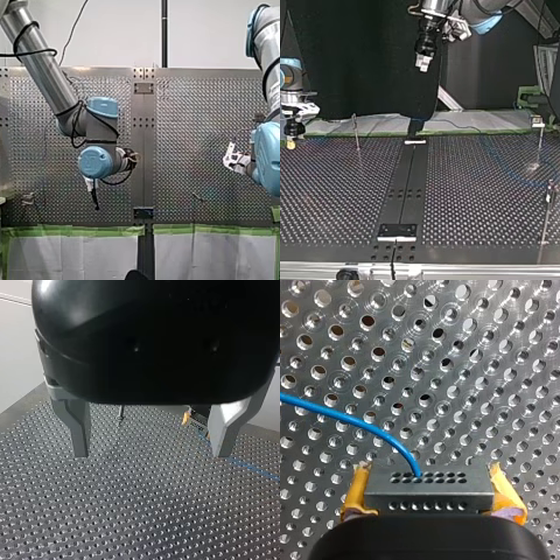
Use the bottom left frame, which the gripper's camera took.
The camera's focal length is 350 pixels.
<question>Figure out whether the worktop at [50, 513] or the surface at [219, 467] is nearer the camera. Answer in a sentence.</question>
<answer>The worktop at [50, 513] is closer to the camera.</answer>
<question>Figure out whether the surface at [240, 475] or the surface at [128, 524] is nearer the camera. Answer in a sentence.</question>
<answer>The surface at [128, 524] is closer to the camera.</answer>
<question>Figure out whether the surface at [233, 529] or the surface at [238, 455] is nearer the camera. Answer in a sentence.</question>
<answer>The surface at [233, 529] is closer to the camera.</answer>
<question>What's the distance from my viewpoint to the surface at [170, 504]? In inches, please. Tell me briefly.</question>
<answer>Approximately 26.0 inches.</answer>
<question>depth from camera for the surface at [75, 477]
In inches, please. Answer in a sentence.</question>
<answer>It's about 26.6 inches away.</answer>
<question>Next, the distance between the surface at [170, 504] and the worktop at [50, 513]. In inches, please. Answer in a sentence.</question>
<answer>It comes to 8.7 inches.</answer>
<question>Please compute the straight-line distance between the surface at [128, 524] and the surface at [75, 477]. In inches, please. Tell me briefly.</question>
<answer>approx 5.8 inches</answer>
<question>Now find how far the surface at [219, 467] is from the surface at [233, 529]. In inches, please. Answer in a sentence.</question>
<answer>That's roughly 7.0 inches.</answer>
